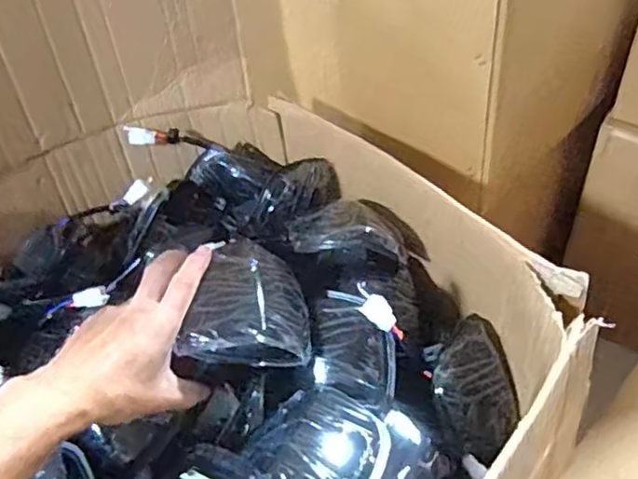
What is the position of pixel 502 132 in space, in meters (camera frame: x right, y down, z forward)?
(0.204, -0.119, 0.722)

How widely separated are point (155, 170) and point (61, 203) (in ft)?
0.384

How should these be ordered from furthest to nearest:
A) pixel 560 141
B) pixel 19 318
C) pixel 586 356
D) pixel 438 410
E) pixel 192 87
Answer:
pixel 560 141
pixel 192 87
pixel 19 318
pixel 438 410
pixel 586 356

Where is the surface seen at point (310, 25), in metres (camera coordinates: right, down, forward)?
(-0.010, -0.249, 0.756)

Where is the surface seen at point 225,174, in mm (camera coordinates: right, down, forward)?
(-116, -81, 805)

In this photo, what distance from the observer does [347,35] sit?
0.736 metres

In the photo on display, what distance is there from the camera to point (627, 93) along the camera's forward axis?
87.6cm

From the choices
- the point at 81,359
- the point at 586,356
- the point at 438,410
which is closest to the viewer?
the point at 81,359

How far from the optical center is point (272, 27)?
80.7cm

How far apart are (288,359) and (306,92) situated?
408 mm

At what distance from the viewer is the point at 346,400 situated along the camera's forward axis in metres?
0.549

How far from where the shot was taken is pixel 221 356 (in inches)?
19.96

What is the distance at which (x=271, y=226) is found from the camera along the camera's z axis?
0.696m

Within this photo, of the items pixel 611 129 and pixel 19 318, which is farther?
pixel 611 129

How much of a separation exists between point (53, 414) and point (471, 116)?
496 millimetres

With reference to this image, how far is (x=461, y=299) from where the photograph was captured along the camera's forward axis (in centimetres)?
67.6

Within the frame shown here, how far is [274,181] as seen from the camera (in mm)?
686

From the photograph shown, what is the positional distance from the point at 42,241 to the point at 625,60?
75.4 centimetres

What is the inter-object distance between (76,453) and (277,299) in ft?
0.648

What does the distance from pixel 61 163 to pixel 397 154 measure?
0.396 m

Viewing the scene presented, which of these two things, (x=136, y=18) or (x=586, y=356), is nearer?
(x=586, y=356)

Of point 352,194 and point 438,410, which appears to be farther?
point 352,194

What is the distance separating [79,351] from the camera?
463mm
